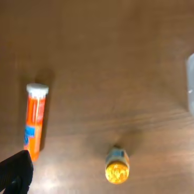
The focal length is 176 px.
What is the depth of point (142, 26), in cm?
29.0
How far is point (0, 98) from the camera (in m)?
0.323
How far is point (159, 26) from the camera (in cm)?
28.9
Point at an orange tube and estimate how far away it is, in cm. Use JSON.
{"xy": [35, 121], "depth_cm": 30.1}
